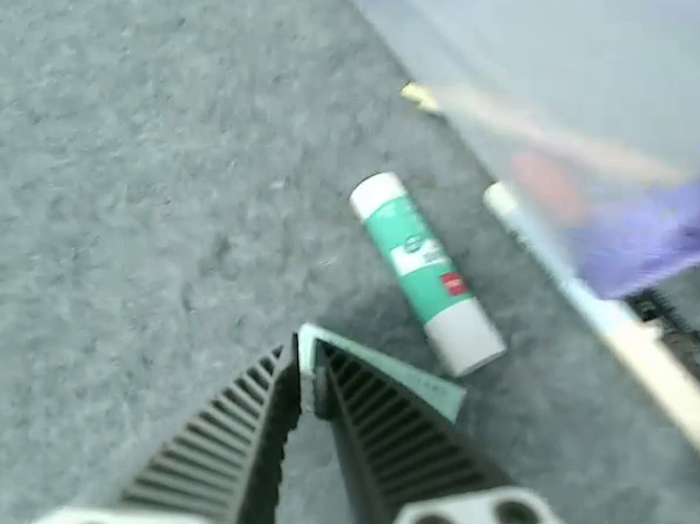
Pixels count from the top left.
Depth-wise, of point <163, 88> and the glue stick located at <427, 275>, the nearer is the glue stick located at <427, 275>.
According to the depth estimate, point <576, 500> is 171 mm from the camera.
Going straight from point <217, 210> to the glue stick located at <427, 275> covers 96 mm.
